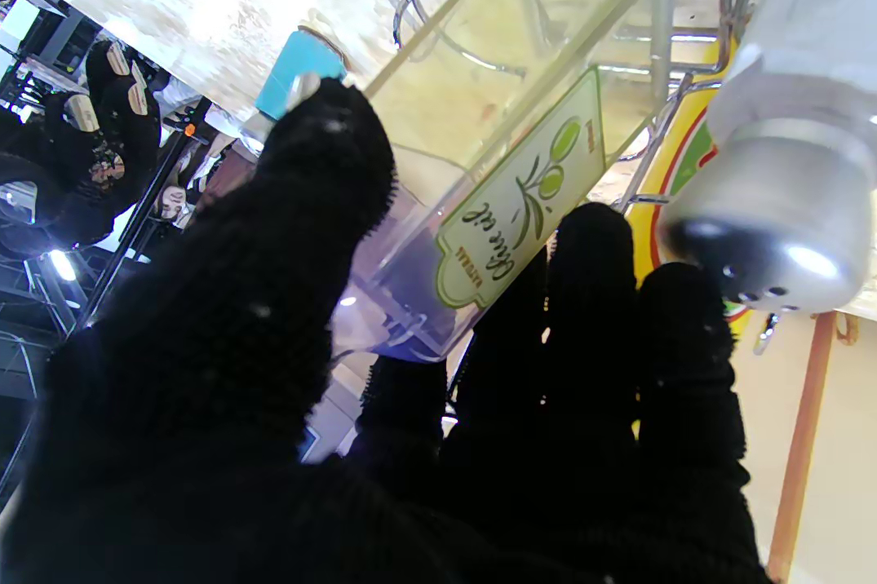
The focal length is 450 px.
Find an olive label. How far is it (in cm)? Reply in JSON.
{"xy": [511, 201], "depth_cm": 10.5}
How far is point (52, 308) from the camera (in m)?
3.909
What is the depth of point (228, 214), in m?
0.065
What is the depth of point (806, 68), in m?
0.079
